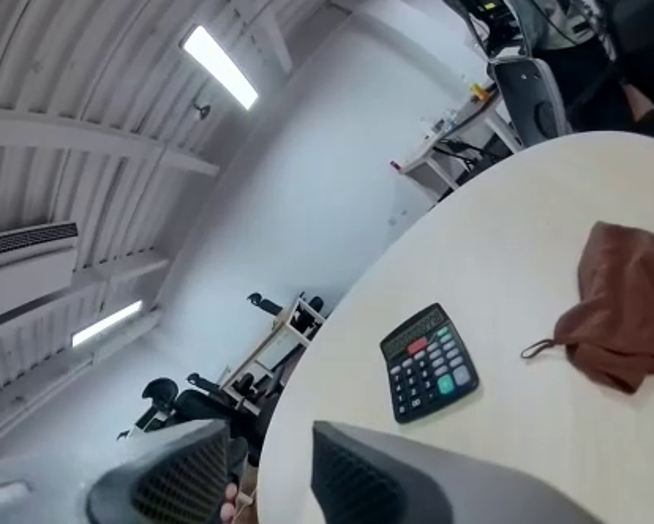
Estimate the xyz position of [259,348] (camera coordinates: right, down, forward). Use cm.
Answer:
(-61.4, 80.6, 206.8)

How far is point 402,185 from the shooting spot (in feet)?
10.71

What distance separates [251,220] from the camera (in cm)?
330.8

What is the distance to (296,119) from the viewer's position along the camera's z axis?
305.2 centimetres

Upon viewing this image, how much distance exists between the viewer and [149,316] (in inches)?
133.06

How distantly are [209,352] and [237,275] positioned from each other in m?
1.62

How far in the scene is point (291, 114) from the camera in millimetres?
3036

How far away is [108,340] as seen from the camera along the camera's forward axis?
2441 mm

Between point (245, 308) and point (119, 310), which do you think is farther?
point (245, 308)

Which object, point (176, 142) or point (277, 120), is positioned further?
point (277, 120)

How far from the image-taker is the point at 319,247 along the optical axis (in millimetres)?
3393

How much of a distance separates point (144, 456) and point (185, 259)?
13.088ft

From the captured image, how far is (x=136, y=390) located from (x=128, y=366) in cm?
46.2

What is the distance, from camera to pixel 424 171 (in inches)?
126.62

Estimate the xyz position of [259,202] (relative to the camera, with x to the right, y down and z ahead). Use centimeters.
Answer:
(-91.4, -85.4, 326.6)

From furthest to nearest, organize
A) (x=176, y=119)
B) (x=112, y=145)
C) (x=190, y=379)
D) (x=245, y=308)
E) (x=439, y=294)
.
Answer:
(x=245, y=308), (x=190, y=379), (x=176, y=119), (x=112, y=145), (x=439, y=294)

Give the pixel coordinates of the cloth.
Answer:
(624, 305)

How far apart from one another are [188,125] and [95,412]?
4.13 m

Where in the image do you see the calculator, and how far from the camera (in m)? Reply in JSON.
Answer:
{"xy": [428, 362], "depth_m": 0.303}
